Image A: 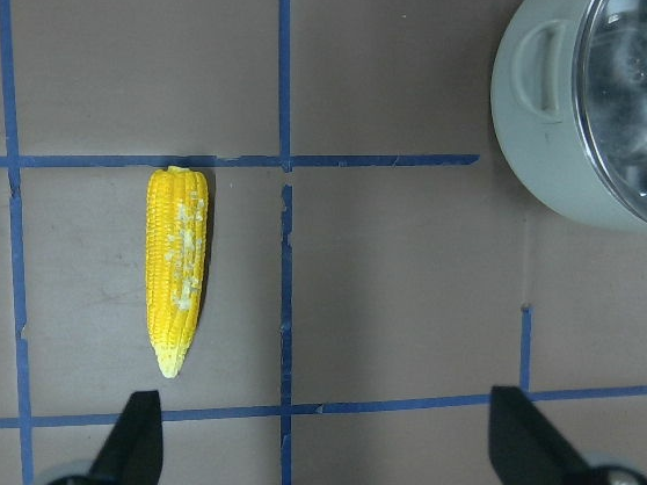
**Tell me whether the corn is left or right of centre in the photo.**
Left

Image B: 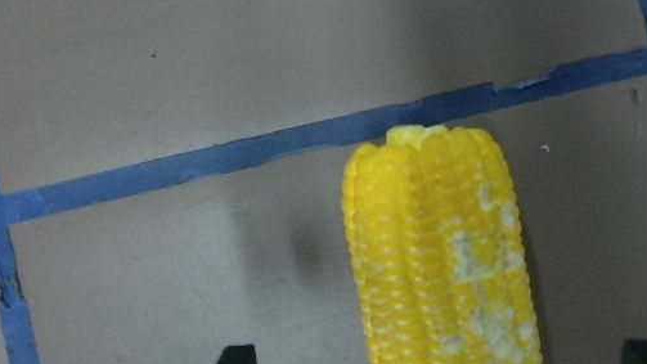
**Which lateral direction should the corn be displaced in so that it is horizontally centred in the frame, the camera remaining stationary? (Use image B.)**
Left

